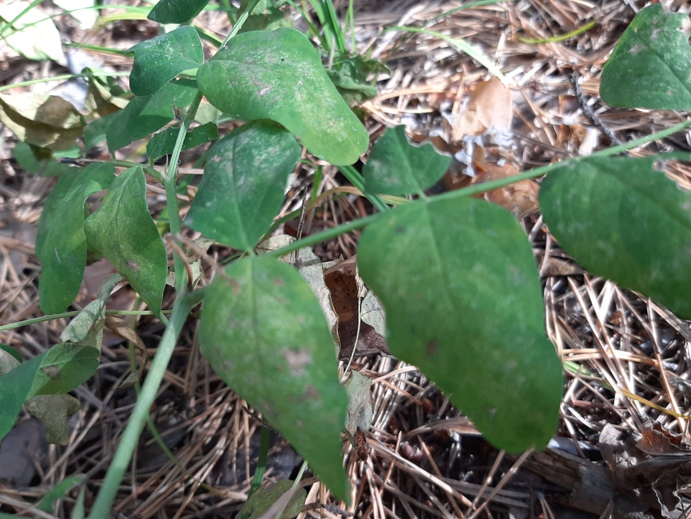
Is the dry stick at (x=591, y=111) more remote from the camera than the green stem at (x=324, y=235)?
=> Yes.
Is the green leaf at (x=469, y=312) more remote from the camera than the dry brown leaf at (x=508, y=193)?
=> No.
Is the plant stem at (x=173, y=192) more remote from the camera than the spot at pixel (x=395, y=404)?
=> No.
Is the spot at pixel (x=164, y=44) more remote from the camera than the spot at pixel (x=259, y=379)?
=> Yes.
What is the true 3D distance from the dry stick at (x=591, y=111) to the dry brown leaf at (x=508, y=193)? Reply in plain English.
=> Approximately 0.066 metres.
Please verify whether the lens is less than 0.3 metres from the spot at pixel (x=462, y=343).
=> Yes.
